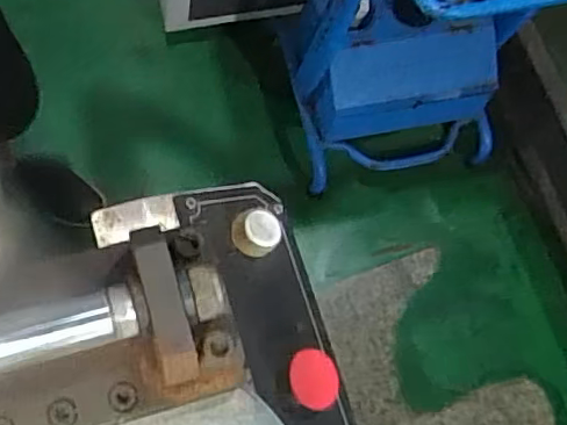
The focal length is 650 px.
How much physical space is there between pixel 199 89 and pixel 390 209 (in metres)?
0.460

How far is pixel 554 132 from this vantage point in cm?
121.6

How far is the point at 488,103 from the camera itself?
50.98 inches

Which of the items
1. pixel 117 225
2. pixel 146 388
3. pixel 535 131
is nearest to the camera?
pixel 146 388

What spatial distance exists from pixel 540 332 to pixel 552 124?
394 mm

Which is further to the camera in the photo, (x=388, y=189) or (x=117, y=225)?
(x=388, y=189)

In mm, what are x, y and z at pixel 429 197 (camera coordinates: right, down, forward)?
(267, -29, 1309)

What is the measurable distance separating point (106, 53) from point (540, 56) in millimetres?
837

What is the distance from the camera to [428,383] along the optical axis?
1.310 metres

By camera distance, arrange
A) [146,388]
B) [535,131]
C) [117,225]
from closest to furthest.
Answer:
[146,388]
[117,225]
[535,131]

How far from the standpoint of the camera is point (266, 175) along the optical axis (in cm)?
134.2

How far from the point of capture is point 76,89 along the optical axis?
1.347 meters

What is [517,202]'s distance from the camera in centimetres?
128.0

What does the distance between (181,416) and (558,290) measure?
111.2cm

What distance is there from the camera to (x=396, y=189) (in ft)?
4.320

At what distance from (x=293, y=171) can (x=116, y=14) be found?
512 millimetres

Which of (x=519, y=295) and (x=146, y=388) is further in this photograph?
(x=519, y=295)

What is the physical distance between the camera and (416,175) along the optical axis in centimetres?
131.4

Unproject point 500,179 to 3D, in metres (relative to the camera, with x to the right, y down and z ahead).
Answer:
(0.382, -0.062, 1.271)

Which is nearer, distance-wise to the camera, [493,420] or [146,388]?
[146,388]

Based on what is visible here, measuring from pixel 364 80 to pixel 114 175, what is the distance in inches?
21.12

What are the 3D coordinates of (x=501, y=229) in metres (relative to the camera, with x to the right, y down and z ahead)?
(0.396, 0.029, 1.316)

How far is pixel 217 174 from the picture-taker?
53.85 inches
